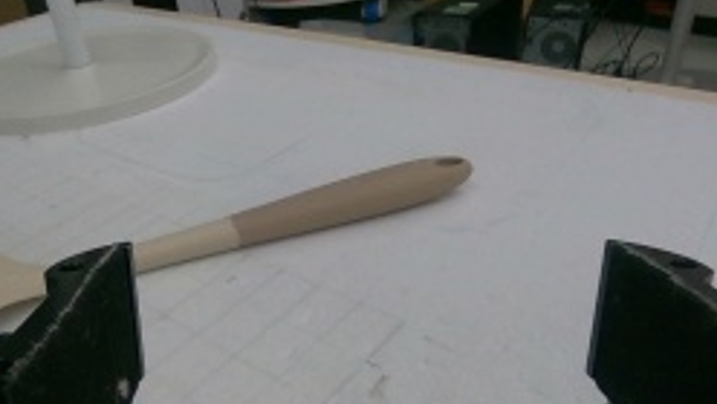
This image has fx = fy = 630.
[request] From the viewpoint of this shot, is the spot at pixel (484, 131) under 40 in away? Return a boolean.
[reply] True
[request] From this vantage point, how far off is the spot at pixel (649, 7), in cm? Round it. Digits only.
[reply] 270
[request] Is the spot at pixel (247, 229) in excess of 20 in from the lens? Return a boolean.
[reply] False
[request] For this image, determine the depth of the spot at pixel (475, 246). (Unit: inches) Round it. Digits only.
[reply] 11
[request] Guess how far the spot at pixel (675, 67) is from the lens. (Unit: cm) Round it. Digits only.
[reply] 186
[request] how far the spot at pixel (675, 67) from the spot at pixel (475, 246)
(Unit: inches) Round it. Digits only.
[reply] 72
